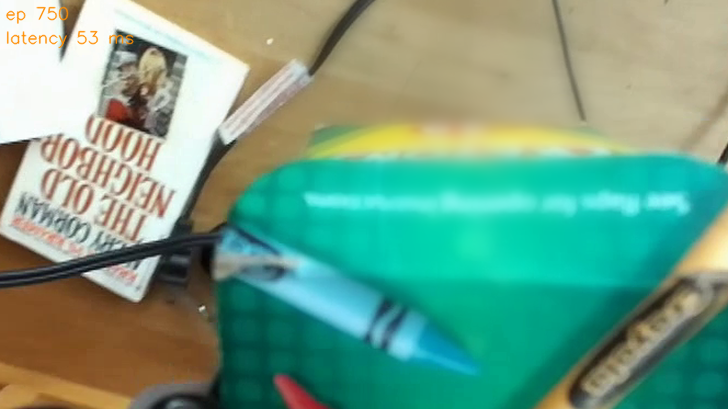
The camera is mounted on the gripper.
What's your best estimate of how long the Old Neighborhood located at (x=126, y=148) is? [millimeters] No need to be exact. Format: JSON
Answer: {"value_mm": 169}
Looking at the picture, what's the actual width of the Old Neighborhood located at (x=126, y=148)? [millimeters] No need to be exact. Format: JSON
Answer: {"value_mm": 91}
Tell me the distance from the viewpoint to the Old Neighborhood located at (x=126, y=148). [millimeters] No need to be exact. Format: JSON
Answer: {"value_mm": 514}
